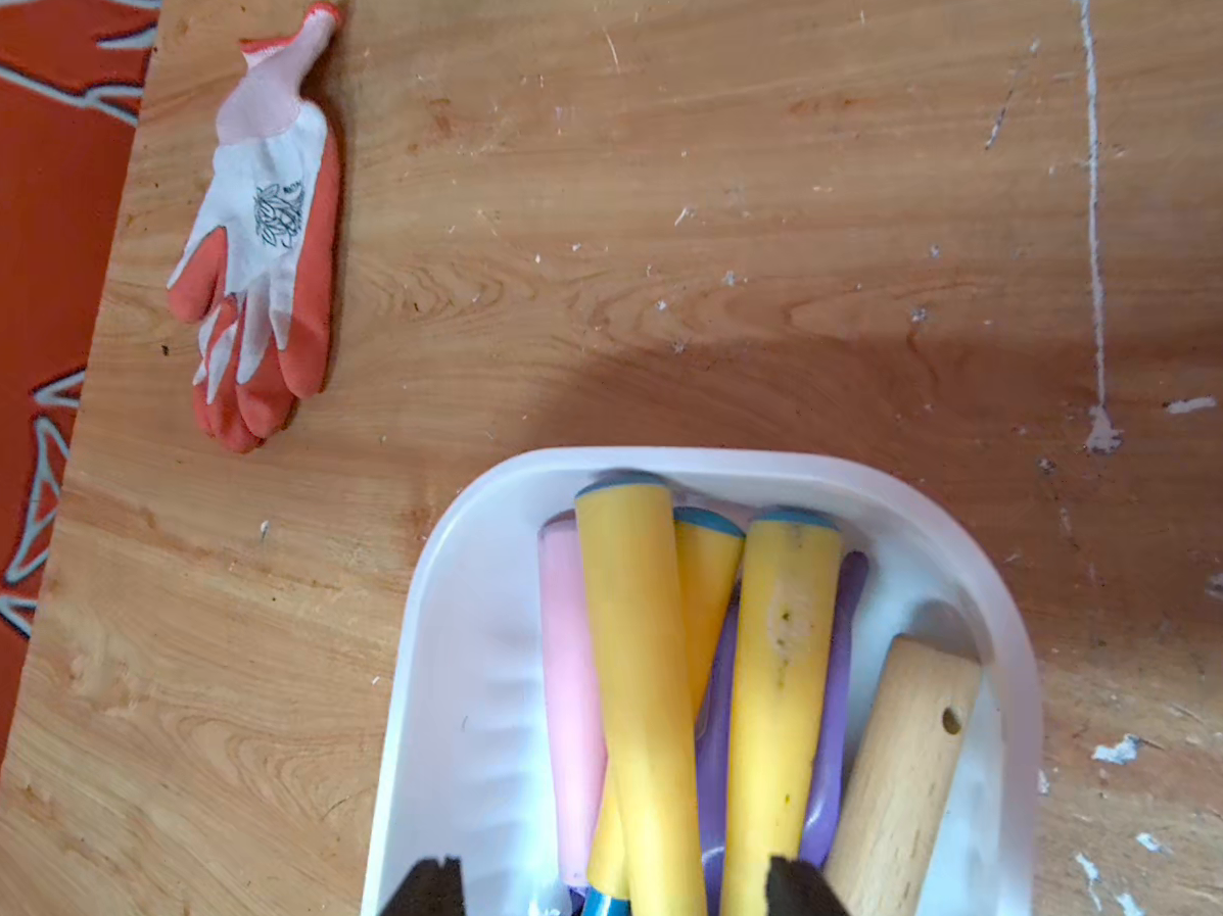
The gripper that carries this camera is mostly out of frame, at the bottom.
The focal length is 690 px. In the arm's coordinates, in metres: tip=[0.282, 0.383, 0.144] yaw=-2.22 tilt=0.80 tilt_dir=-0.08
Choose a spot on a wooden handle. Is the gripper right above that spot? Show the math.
Wooden handle: at (901, 787)
Going straight down, the gripper lands at: (804, 792)
Gap right in the image: about 0.021 m
Gap up in the image: about 0.001 m
Image right, in the arm's axes = (cos(yaw), sin(yaw)) = (cos(-2.22), sin(-2.22)) = (-0.605, -0.797)
Image up, in the arm's axes = (-sin(yaw), cos(yaw)) = (0.797, -0.605)
Move = gap right * image right + gap up * image up = 0.021 * (-0.605, -0.797) + 0.001 * (0.797, -0.605) = (-0.012, -0.017) m
New position = tip + move = (0.282, 0.383) + (-0.012, -0.017) = (0.270, 0.366) m
Length of the move = sqrt((-0.012)^2 + (-0.017)^2) = 0.021 m
Lined up (within 0.02 m)? 0.021 >= 0.02, so no
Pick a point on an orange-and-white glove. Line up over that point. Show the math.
Orange-and-white glove: at (269, 235)
Going straight down, the gripper lands at: (804, 792)
Gap right in the image: about -0.269 m
Gap up in the image: about 0.225 m
Image right, in the arm's axes = (cos(yaw), sin(yaw)) = (cos(-2.22), sin(-2.22)) = (-0.605, -0.797)
Image up, in the arm's axes = (-sin(yaw), cos(yaw)) = (0.797, -0.605)
Move = gap right * image right + gap up * image up = -0.269 * (-0.605, -0.797) + 0.225 * (0.797, -0.605) = (0.342, 0.078) m
New position = tip + move = (0.282, 0.383) + (0.342, 0.078) = (0.624, 0.461) m
Length of the move = sqrt(0.342^2 + 0.078^2) = 0.351 m
Lined up before the move (within 0.02 m)? 0.351 >= 0.02, so no
